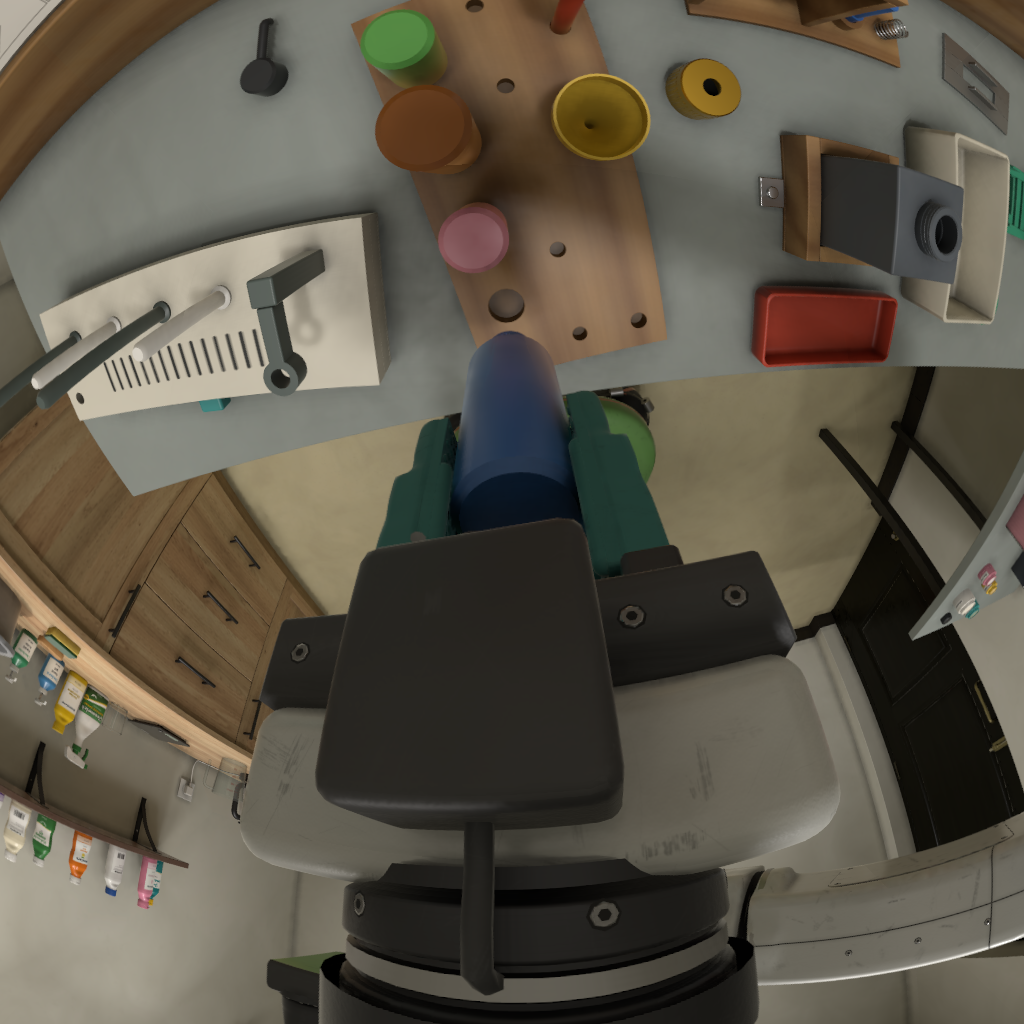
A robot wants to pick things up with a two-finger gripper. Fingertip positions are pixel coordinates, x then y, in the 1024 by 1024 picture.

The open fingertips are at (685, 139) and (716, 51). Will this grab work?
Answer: Yes

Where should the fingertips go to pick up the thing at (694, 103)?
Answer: [[674, 53], [718, 131]]

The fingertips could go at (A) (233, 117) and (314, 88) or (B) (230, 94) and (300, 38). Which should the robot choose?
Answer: B

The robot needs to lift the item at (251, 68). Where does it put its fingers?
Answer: [[228, 82], [309, 49]]

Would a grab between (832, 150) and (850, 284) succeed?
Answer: No

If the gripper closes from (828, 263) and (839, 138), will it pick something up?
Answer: No

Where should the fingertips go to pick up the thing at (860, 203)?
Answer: [[893, 284], [907, 154]]

